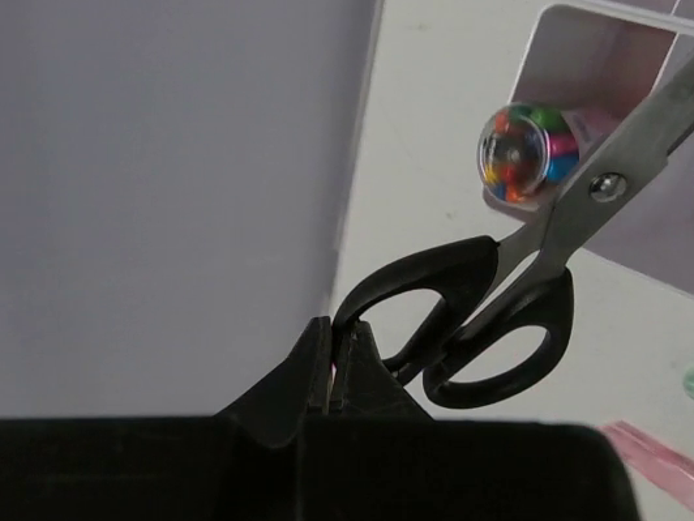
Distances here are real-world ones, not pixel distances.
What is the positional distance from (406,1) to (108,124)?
303 millimetres

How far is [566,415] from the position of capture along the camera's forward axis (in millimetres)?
396

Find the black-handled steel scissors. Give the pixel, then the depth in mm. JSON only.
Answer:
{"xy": [566, 217], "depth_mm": 114}

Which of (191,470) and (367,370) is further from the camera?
(367,370)

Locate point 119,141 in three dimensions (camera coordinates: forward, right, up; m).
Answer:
(0.492, -0.215, 0.112)

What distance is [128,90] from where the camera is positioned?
47.3 cm

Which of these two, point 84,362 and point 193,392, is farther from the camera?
point 193,392

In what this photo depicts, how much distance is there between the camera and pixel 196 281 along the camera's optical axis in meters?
0.618

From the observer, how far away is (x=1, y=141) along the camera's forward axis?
443 mm

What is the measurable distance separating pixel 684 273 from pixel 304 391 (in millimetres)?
207

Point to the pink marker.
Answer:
(673,473)

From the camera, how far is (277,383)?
0.311ft

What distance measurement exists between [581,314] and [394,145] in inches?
10.45

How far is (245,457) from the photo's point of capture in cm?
4.2

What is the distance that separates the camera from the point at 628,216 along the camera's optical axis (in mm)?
243

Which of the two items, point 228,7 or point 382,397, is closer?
point 382,397

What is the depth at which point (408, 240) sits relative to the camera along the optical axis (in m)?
0.548

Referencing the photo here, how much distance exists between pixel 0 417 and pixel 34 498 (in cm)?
68.4

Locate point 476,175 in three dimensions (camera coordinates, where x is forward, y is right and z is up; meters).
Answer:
(0.445, 0.113, 0.074)
